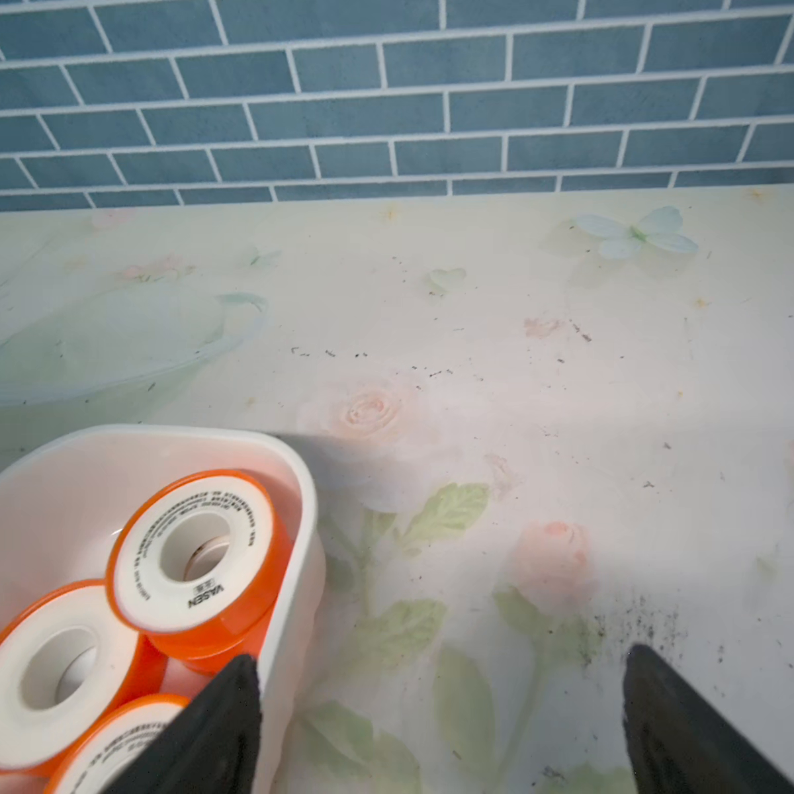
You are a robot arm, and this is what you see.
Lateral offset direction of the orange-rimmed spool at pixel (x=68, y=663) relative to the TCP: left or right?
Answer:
left
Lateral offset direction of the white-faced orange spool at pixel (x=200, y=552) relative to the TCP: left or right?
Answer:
left
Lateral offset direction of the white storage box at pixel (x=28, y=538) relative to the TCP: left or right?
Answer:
left
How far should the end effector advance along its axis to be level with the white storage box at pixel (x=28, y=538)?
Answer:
11.3 cm
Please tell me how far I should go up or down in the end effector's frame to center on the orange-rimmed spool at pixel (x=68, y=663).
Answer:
down: 10.6 cm
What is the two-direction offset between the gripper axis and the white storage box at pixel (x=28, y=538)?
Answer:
left: 20.7 cm, down: 6.8 cm
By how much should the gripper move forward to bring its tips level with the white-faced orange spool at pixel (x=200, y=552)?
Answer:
10.4 cm
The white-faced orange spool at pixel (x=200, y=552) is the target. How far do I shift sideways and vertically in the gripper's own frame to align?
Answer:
left: 11.4 cm, down: 6.8 cm
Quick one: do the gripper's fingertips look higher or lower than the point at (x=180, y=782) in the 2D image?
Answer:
higher
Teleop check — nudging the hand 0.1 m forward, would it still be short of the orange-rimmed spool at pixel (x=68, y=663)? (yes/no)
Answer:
no
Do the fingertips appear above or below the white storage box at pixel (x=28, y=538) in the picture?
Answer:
below
